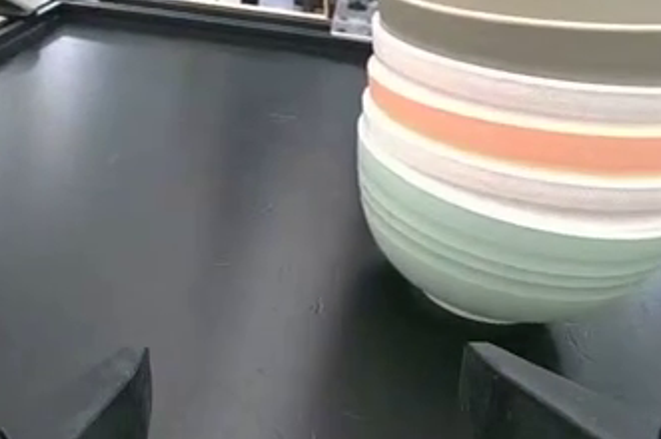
wrist frame vert delta from the gripper axis to the olive-grey bowl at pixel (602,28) ... 2 inches up
approach-axis distance from the fingertips to the olive-grey bowl ... 4 inches
the olive-grey bowl lateral side vs the fingertips ... right
